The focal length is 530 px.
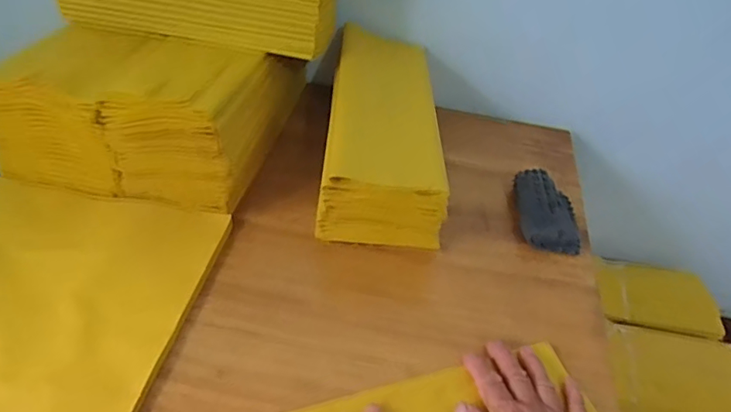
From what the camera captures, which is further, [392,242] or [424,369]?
[392,242]

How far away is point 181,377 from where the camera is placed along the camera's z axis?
44.7 cm

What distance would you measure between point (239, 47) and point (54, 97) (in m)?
0.204

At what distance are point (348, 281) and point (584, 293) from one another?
0.784ft

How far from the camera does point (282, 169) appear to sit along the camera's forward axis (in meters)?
0.657

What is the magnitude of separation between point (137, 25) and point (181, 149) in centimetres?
22.9

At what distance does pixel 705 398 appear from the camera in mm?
717

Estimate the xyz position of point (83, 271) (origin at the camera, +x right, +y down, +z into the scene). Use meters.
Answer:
(-0.267, 0.062, 0.505)

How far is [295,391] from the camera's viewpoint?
45.0cm

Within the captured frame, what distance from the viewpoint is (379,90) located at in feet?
2.088

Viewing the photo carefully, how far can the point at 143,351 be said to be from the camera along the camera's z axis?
45.4cm

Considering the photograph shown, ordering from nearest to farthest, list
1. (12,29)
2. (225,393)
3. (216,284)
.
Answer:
(225,393), (216,284), (12,29)

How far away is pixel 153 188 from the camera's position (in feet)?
1.877

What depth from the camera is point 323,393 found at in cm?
45.1

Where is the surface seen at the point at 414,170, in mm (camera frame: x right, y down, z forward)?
(49, -35, 535)

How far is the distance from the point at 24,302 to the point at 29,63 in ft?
0.826

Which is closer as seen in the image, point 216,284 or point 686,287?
point 216,284

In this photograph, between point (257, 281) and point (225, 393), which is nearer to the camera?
point (225, 393)

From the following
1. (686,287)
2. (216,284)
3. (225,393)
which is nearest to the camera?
(225,393)

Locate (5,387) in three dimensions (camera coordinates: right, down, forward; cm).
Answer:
(-28.3, 14.3, 42.1)

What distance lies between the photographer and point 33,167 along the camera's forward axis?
0.577m

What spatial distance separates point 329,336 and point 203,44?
376 mm

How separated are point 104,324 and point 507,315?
37.1 cm
